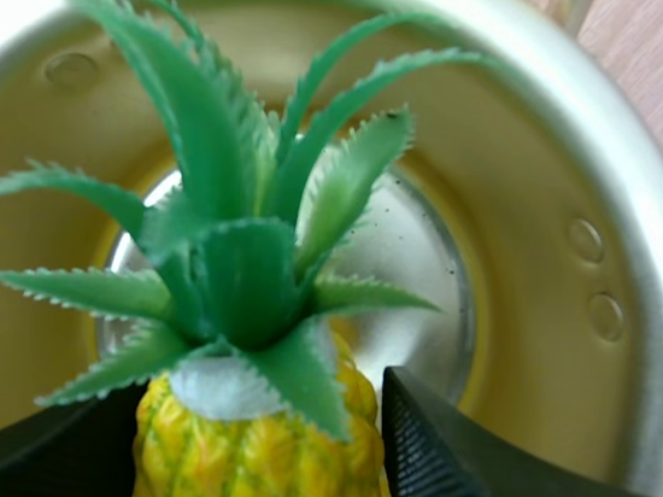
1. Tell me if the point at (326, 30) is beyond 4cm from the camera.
yes
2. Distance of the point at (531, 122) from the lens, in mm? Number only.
84
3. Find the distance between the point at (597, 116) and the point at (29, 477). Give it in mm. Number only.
106
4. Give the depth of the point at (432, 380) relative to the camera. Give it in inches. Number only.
5.8
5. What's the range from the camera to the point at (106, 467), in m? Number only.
0.093
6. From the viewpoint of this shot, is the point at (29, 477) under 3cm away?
no
